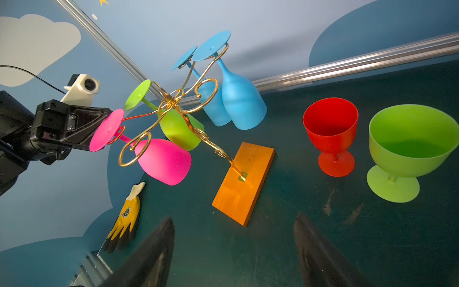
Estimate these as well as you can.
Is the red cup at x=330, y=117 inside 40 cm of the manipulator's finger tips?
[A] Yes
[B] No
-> A
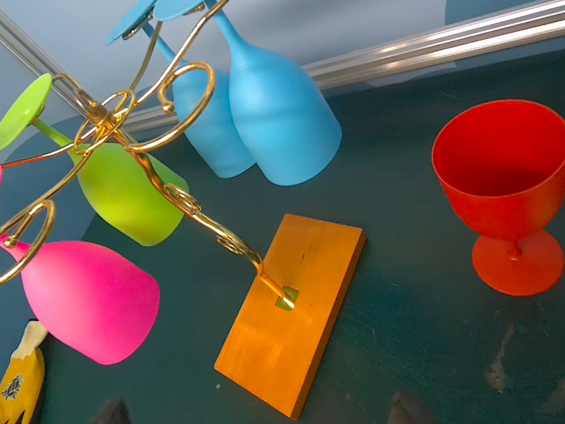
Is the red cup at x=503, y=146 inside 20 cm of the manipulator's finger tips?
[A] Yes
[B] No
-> B
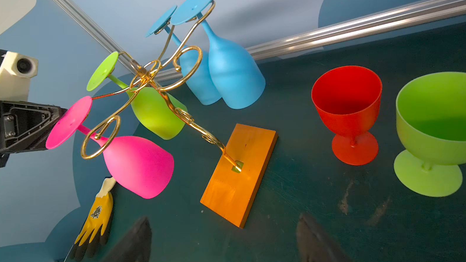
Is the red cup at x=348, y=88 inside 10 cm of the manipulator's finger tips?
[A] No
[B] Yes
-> A
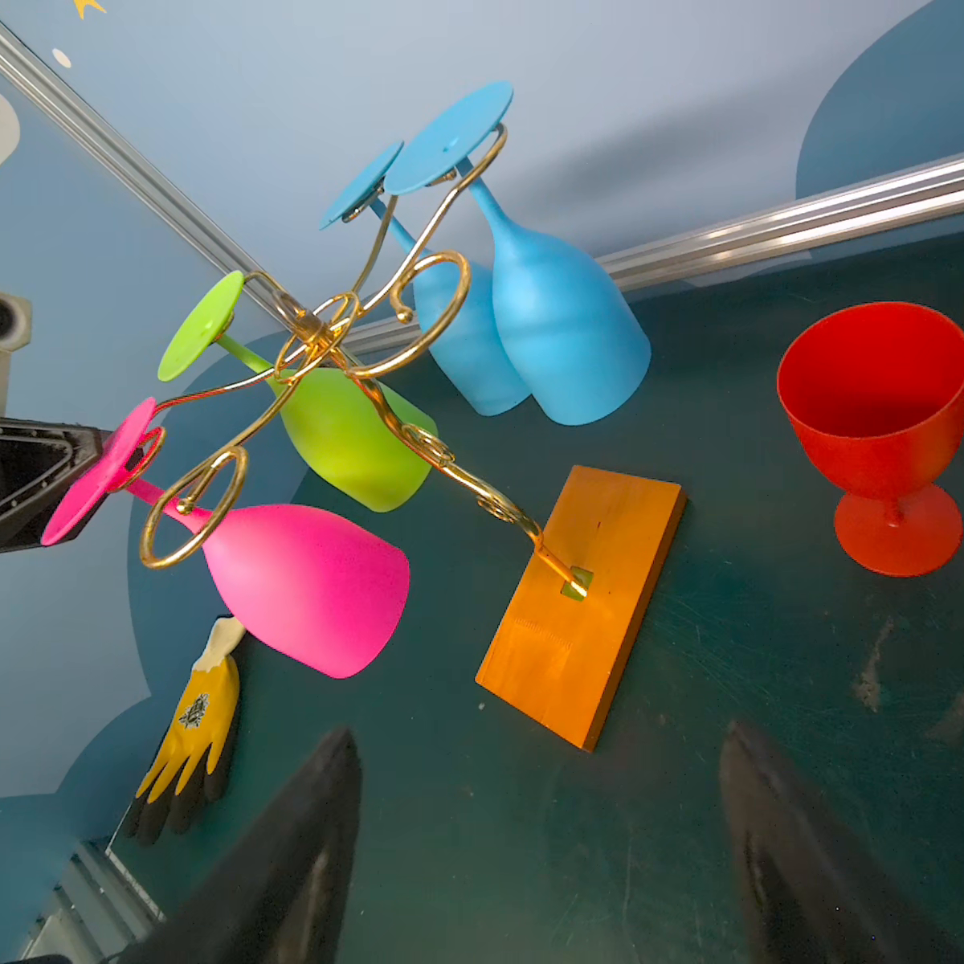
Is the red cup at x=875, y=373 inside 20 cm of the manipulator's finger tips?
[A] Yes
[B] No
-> B
